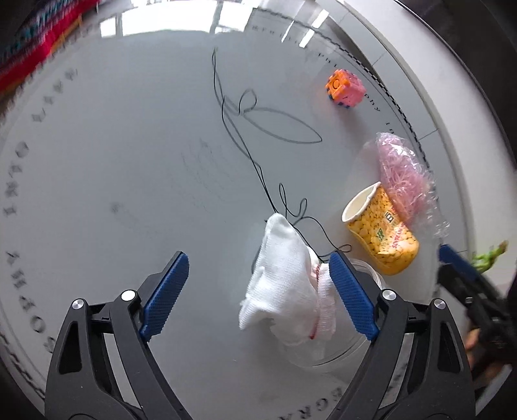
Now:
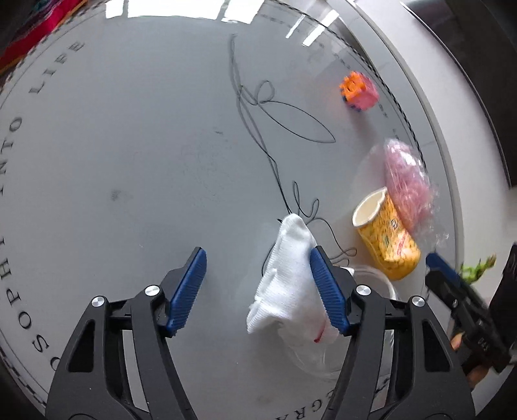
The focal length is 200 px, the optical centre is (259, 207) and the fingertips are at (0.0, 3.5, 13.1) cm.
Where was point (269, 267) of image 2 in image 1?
[257, 265]
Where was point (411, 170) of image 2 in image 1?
[402, 160]
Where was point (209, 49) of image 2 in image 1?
[193, 65]
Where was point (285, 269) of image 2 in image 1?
[271, 265]
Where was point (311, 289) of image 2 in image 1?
[299, 284]
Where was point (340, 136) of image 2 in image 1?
[327, 135]
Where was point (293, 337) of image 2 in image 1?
[284, 332]
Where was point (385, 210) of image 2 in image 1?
[377, 204]
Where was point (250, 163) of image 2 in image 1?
[235, 170]
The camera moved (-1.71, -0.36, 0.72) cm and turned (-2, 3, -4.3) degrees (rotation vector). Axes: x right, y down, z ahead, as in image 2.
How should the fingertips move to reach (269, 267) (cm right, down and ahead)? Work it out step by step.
In image 1: (257, 265)
Lens distortion: small
With the camera's turn undone = (257, 265) rotated by (2, -3, 4.3) degrees = (243, 257)
Parallax in x = 243 - 269 = -26 px
Pixels from centre = 243 - 259 = -16 px
Depth = (focal length * move right - pixels from centre * move ahead) / parallax = (200 * (-1.71) - (-16) * 0.72) / (-26) = (-342 - (-11.52)) / (-26) = -330.48 / (-26) = 12.7 cm
Right of the camera: about 0.7 cm
Down from the camera: about 4.0 cm
From the fingertips = (right, down, depth) - fingertips = (0.7, 4.0, 12.7) - (0.0, 3.5, 13.1) = (0.7, 0.5, -0.4) cm
Between the fingers? yes
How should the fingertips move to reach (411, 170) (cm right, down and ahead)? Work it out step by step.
In image 1: (402, 160)
Lens distortion: too large to triangulate
Depth: about 17.5 cm
Right of the camera: about 17.2 cm
Down from the camera: about -4.2 cm
From the fingertips = (right, down, depth) - fingertips = (17.2, -4.2, 17.5) - (0.0, 3.5, 13.1) = (17.2, -7.7, 4.4) cm
Between the fingers? no
